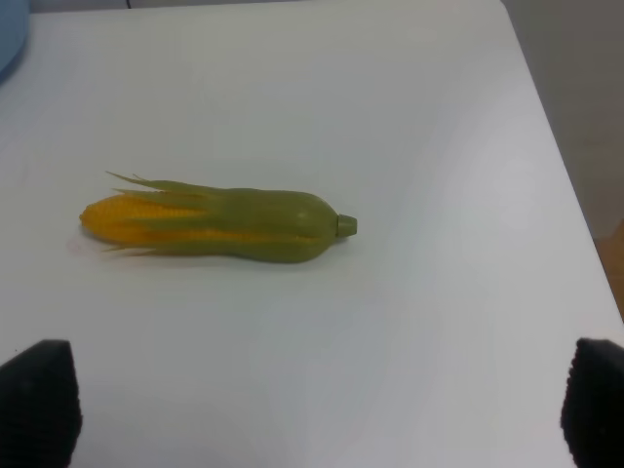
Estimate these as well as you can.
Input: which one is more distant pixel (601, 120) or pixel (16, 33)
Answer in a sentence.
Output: That's pixel (601, 120).
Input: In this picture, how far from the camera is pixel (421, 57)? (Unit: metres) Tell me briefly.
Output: Close to 0.583 m.
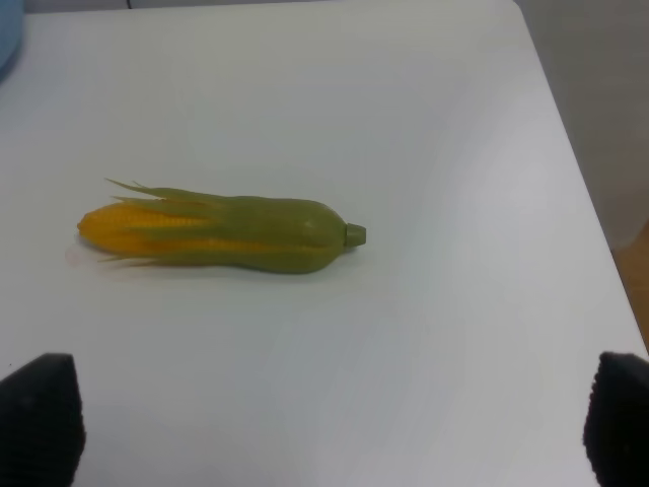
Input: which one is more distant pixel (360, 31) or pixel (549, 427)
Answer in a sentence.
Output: That's pixel (360, 31).
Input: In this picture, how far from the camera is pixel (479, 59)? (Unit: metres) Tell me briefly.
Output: Close to 0.586 m.
